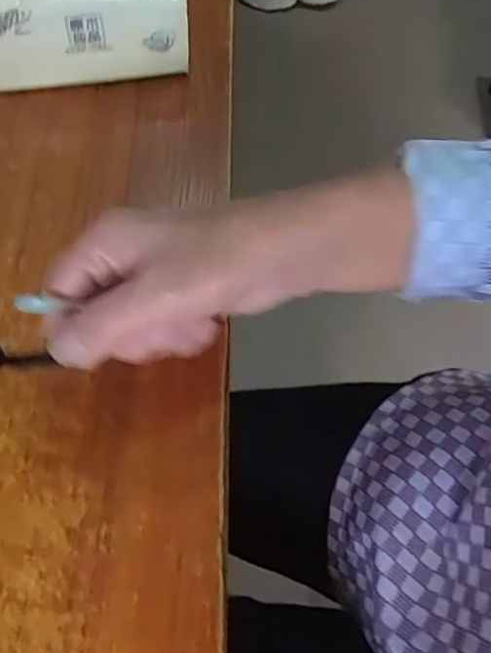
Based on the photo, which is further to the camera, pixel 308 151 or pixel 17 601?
pixel 308 151

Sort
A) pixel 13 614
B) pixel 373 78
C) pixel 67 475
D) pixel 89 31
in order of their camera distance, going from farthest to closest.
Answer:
pixel 373 78 → pixel 89 31 → pixel 67 475 → pixel 13 614

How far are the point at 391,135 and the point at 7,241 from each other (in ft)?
4.797

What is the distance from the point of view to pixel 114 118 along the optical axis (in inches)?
15.68

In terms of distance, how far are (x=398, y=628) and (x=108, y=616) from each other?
0.570 ft

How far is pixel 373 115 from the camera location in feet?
5.227

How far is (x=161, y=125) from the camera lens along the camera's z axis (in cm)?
39.7

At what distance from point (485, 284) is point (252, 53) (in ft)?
4.269

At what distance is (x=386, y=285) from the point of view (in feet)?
0.997

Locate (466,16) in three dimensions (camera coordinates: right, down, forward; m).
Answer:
(0.524, -0.739, 1.438)

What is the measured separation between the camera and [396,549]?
37.5 centimetres

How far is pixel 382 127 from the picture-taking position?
1.614 meters

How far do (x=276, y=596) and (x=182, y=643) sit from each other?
24.4 centimetres

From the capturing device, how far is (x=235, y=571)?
0.500 m

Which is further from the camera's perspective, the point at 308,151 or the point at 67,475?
the point at 308,151

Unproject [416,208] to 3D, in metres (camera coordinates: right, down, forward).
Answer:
(0.078, -0.054, 0.281)

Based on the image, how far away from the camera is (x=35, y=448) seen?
0.295 meters

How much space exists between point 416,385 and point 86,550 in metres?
0.264

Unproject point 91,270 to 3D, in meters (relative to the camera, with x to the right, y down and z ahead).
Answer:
(-0.069, -0.025, 0.267)

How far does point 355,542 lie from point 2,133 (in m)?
0.352

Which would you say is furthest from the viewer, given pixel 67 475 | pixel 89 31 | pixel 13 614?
pixel 89 31

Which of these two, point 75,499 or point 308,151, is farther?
point 308,151

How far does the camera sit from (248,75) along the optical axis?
1.475 m
